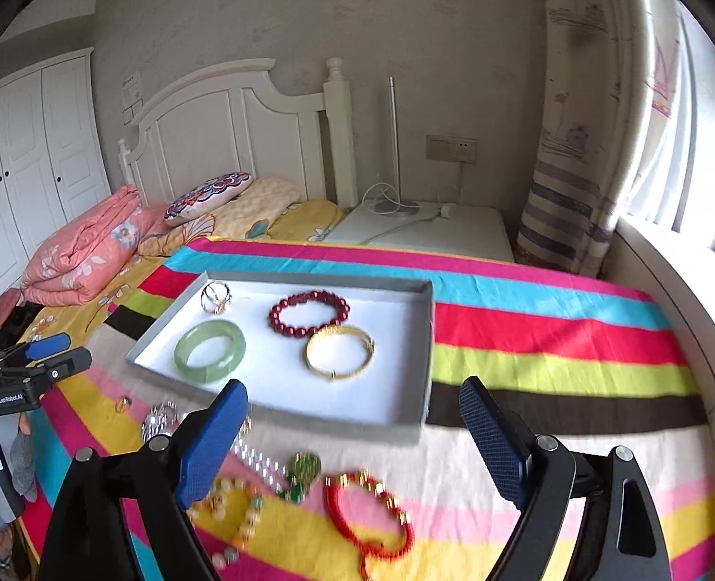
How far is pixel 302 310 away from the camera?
1.050 feet

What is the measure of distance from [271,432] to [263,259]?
0.293 m

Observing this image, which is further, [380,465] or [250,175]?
[250,175]

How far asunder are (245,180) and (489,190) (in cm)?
88.8

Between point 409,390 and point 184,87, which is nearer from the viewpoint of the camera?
point 409,390

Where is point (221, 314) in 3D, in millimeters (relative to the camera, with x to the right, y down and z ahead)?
(-162, 27, 326)

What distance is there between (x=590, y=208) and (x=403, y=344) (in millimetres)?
629

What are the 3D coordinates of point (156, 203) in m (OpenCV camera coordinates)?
(-1.211, -0.546, 1.438)

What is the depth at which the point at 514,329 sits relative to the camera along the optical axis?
10.70 inches

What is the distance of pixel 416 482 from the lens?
16.3 centimetres

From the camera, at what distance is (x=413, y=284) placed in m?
0.306

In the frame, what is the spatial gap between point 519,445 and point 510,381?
0.595 feet

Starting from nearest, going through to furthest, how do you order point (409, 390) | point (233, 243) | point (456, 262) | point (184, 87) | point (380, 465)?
point (380, 465) → point (409, 390) → point (456, 262) → point (233, 243) → point (184, 87)

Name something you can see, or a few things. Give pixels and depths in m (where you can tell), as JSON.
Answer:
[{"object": "dark red beaded bracelet", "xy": [308, 313]}, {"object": "striped blanket", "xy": [569, 352], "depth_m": 0.235}, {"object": "red cord bracelet", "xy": [367, 511]}, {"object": "shallow grey cardboard tray", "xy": [280, 416], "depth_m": 0.197}, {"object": "gold bangle", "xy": [339, 352]}, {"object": "pale green jade bangle", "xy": [210, 351]}]

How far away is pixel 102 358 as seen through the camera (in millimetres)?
273

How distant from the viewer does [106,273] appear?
0.801 meters

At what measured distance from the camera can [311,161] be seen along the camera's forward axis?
104.8 centimetres

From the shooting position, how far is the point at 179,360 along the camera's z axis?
241mm
